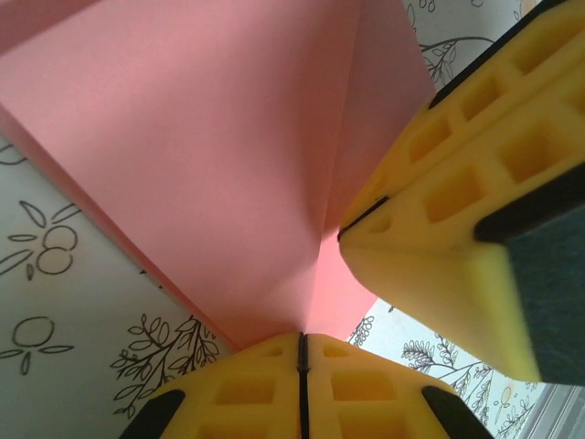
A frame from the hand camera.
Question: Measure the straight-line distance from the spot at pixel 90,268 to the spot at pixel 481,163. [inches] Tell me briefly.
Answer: Between the spot at pixel 90,268 and the spot at pixel 481,163, the distance is 2.7 in.

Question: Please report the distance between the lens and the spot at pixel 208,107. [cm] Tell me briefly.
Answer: The distance from the camera to the spot at pixel 208,107 is 7.1 cm.

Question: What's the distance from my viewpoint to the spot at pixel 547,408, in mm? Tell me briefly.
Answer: The z-distance from the camera to the spot at pixel 547,408 is 211 mm.

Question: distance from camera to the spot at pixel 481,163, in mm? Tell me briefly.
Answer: Measured from the camera, the spot at pixel 481,163 is 55 mm away.

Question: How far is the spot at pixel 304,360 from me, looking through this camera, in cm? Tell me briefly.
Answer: The z-distance from the camera to the spot at pixel 304,360 is 7.3 cm.

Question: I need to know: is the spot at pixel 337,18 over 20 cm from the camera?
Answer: Nope

